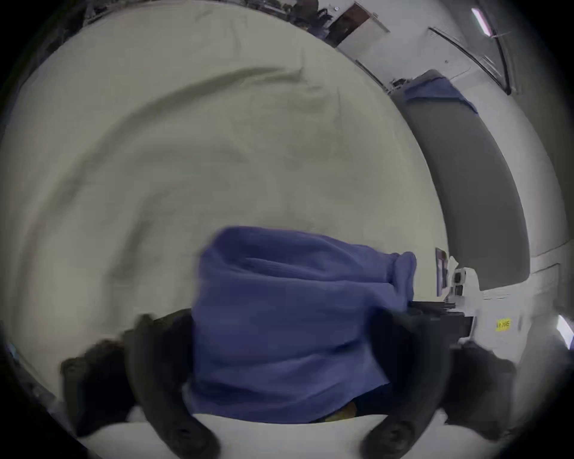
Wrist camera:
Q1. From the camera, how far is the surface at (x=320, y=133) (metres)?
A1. Around 0.192 meters

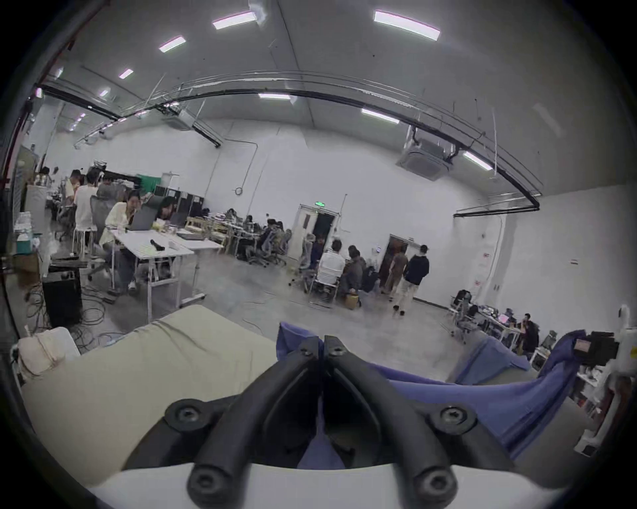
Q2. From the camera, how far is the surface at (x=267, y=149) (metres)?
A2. Around 6.894 meters

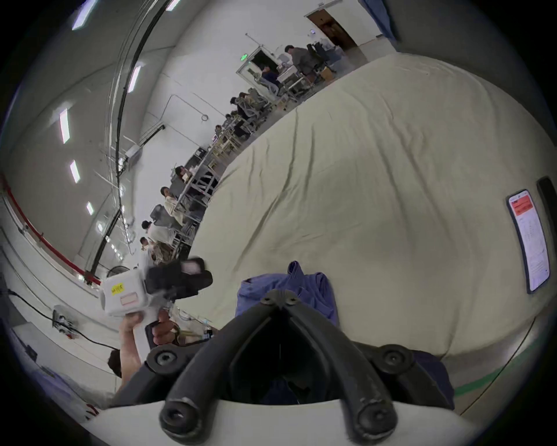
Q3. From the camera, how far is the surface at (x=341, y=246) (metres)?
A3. Around 0.320 meters

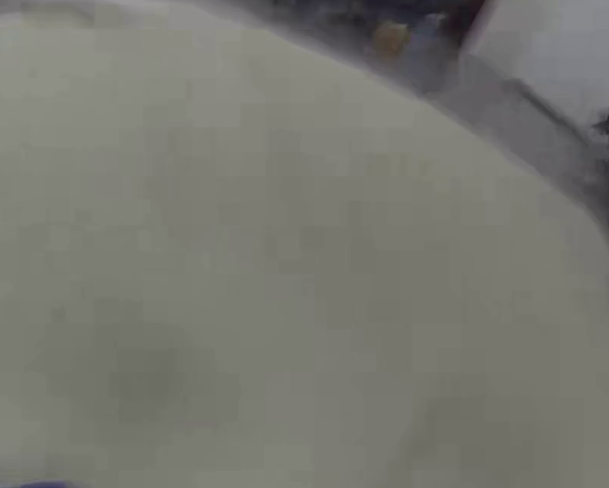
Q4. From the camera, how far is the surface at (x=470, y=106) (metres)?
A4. Around 4.225 meters

